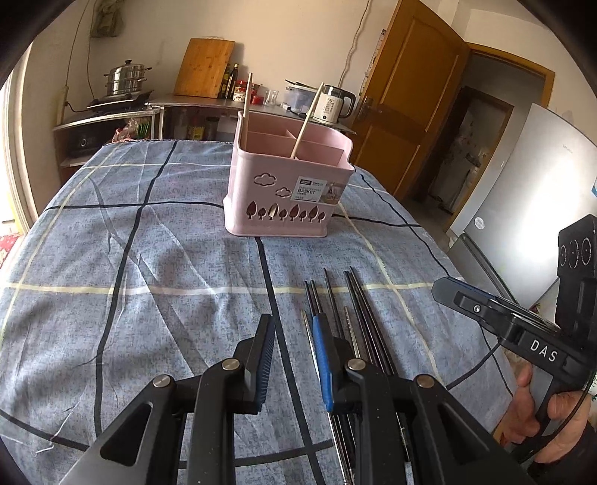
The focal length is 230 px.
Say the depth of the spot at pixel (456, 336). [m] From the viewpoint of this photo, the spot at pixel (456, 336) is 0.26 m away.
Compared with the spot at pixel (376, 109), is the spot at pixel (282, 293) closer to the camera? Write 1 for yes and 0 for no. 1
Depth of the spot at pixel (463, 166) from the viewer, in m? From where the picture was taken, the spot at pixel (463, 166) is about 2.80 m away.
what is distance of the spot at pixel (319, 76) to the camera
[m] Along the camera's viewing axis, the spot at pixel (319, 76) is 1.26 m out.
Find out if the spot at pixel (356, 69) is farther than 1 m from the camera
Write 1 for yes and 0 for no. 1
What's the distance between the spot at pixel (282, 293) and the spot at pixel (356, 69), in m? A straight line from the spot at pixel (282, 293) to the spot at pixel (356, 69) would be 1.88 m long.
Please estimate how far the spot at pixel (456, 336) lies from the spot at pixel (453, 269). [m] The spot at pixel (453, 269) lies at a distance from the spot at pixel (456, 336) of about 0.17 m.
